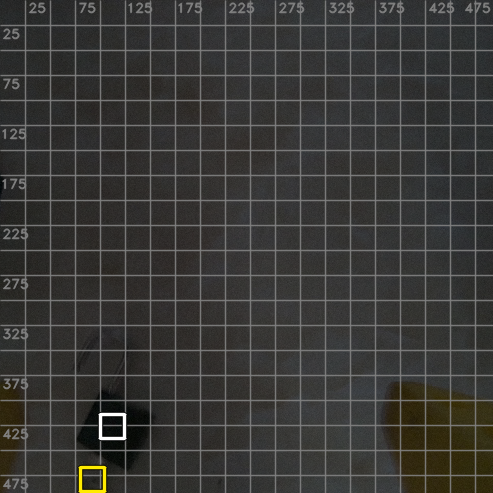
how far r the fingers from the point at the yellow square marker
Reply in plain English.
Close to 148 mm.
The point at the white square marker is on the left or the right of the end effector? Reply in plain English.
Easy: left.
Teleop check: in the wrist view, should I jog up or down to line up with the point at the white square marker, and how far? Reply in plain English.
Offset is 95 mm down.
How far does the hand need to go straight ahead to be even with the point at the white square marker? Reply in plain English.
About 75 mm along the axis.
